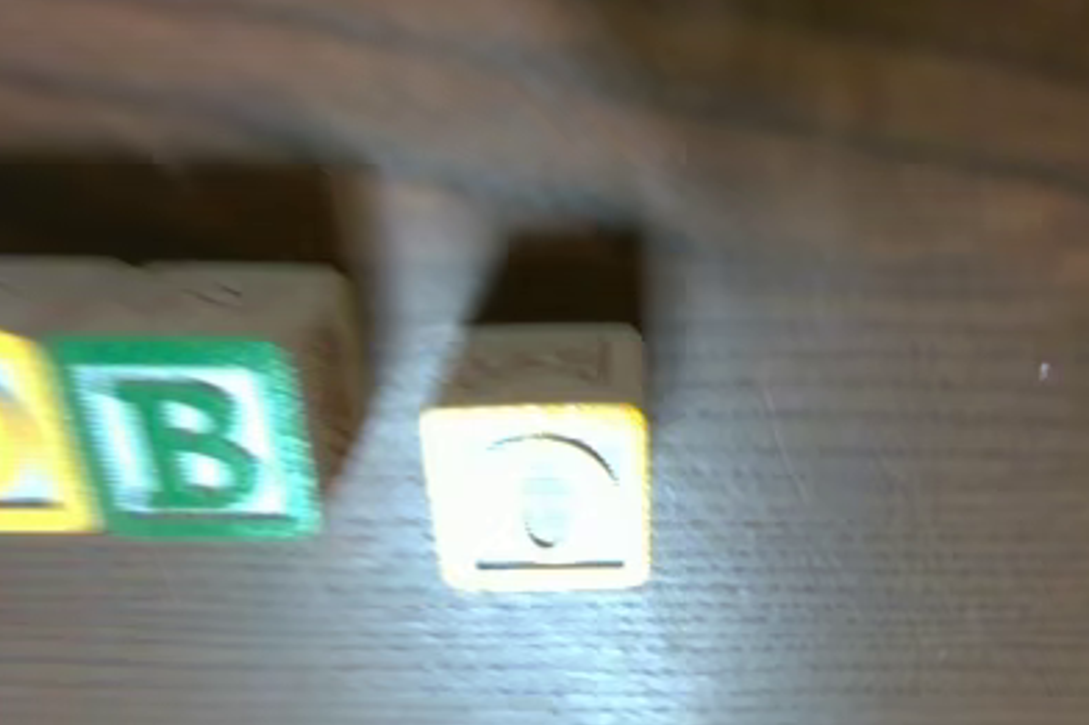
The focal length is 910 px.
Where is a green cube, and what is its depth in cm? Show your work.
Position in the image: (190, 404)
Opposite edges: (81, 437), (306, 437)
Apparent size = 306 - 81 = 225 px
Real size ≈ 2.9 cm
Depth = focal length × real size / apparent size = 910 × 2.9 / 225 = 11.7 cm
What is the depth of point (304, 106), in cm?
12.7
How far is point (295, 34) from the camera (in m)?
0.12
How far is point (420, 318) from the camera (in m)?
0.14
